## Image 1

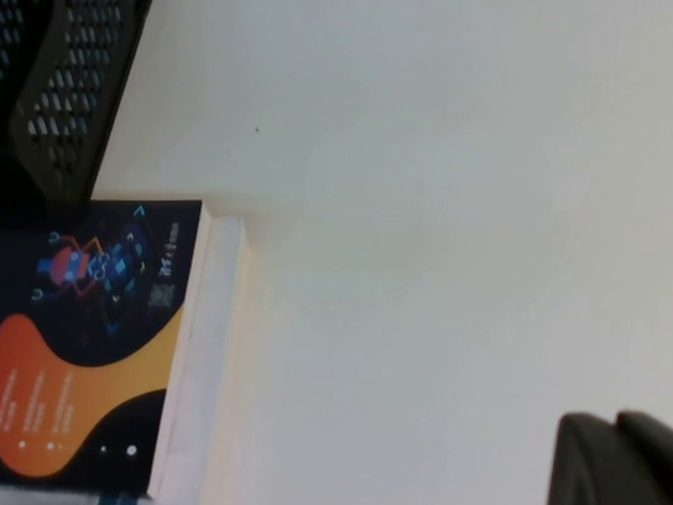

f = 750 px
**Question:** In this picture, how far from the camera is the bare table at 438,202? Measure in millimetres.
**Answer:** ~485 millimeters

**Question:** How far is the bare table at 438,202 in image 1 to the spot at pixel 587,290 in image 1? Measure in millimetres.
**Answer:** ~105 millimeters

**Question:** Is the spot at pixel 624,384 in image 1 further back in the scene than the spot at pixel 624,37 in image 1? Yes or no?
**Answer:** no

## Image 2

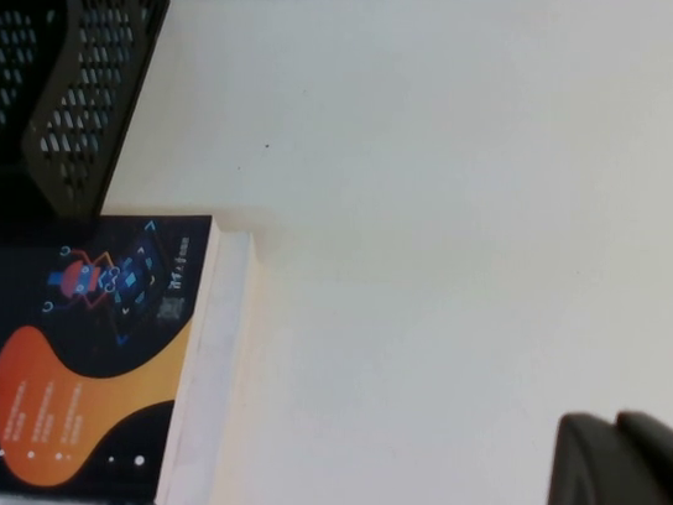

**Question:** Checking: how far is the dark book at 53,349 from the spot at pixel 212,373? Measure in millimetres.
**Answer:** ~88 millimeters

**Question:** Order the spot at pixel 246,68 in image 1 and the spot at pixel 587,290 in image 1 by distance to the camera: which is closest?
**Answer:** the spot at pixel 587,290 in image 1

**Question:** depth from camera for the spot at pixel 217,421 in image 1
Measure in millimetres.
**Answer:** ~400 millimeters

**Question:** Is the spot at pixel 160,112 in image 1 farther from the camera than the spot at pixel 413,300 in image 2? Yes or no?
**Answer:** yes

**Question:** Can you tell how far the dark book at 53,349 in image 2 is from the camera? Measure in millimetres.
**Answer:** ~409 millimeters

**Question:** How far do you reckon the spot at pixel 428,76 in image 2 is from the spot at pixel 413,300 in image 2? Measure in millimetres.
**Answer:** ~188 millimeters

